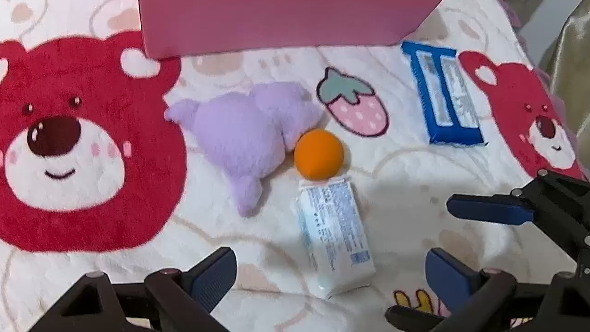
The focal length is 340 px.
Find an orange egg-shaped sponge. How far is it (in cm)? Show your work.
Pixel: (319, 154)
Edge pixels: (293, 155), (345, 155)
Apparent span = 345 - 293 = 52 px
True span ≈ 4.1 cm
Depth = focal length · true span / apparent span = 340 · 4.1 / 52 = 26.8 cm
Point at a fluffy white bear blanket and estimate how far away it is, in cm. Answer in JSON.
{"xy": [73, 265], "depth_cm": 18.9}
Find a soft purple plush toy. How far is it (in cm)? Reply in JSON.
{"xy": [243, 133], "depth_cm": 24.6}
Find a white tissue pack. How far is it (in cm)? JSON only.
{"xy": [336, 243], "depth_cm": 25.2}
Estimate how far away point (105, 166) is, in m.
0.229
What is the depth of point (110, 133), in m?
0.237
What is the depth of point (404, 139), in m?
0.334
